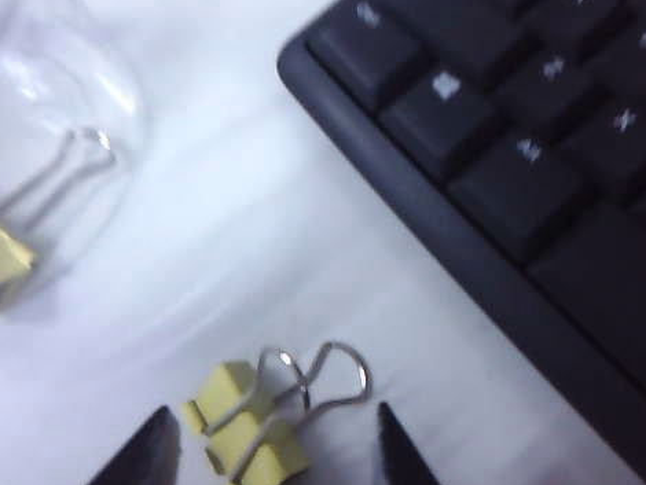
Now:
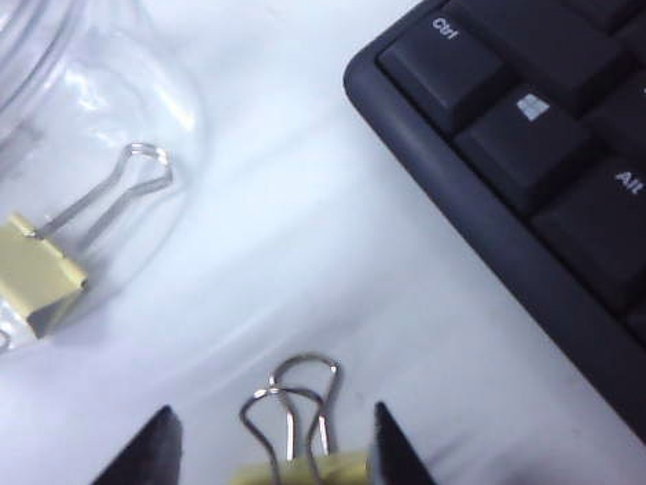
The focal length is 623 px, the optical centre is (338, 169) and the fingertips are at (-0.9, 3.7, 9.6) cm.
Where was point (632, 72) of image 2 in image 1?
[534, 51]
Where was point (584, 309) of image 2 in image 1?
[492, 263]
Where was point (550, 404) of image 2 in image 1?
[465, 349]
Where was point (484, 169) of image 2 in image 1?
[405, 143]
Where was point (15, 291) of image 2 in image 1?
out of view
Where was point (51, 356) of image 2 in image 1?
[3, 332]
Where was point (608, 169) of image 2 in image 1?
[512, 138]
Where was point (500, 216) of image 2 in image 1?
[420, 185]
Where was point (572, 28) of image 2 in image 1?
[481, 12]
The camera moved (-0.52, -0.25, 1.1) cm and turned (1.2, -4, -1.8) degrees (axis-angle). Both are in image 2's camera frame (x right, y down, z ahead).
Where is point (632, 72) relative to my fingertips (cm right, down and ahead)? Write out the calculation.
In image 1: (534, 51)
Lens distortion: small
Without the rotation = (534, 51) rotated by (-1.2, 4, 1.8) degrees = (586, 69)
Disparity in x = 586 − 632 = -46 px
Pixels from centre = 586 − 338 = 248 px
Depth = (focal length × move right − pixels from centre × move ahead) ÷ disparity = (623 × (-0.52) − 248 × 1.1) ÷ (-46) = (-323.96 − 272.8) ÷ (-46) = -596.76 ÷ (-46) = 13.0 cm
Right of the camera = (x − centre x) × depth ÷ focal length = (632 − 338) × 13.0 ÷ 623 = 6.1 cm
Down from the camera = (y − centre y) × depth ÷ focal length = (72 − 169) × 13.0 ÷ 623 = -2.0 cm
Offset = (right, down, depth) − fingertips = (6.1, -2.0, 13.0) − (-0.9, 3.7, 9.6) = (7.0, -5.7, 3.4) cm
If I closed now, would that point be between the fingertips? no
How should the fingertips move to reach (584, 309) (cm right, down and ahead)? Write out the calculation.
In image 1: (492, 263)
Lens distortion: small
Without the rotation = (492, 263) rotated by (-1.2, 4, 1.8) degrees = (536, 284)
Disparity in x = 536 − 584 = -48 px
Pixels from centre = 536 − 338 = 198 px
Depth = (focal length × move right − pixels from centre × move ahead) ÷ disparity = (623 × (-0.52) − 198 × 1.1) ÷ (-48) = (-323.96 − 217.8) ÷ (-48) = -541.76 ÷ (-48) = 11.3 cm
Right of the camera = (x − centre x) × depth ÷ focal length = (584 − 338) × 11.3 ÷ 623 = 4.5 cm
Down from the camera = (y − centre y) × depth ÷ focal length = (309 − 169) × 11.3 ÷ 623 = 2.5 cm
Offset = (right, down, depth) − fingertips = (4.5, 2.5, 11.3) − (-0.9, 3.7, 9.6) = (5.4, -1.2, 1.7) cm
If I closed now, would that point be between the fingertips? no
